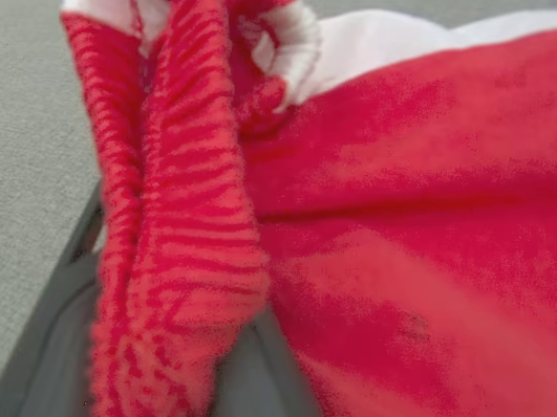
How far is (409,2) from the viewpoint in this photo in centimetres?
25.3

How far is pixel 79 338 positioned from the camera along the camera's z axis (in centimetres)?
6.7

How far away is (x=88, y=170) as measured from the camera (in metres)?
0.214

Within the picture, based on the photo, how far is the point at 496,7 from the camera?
0.237 metres

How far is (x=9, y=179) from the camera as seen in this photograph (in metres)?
0.221

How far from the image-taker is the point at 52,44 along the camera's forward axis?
0.306 metres
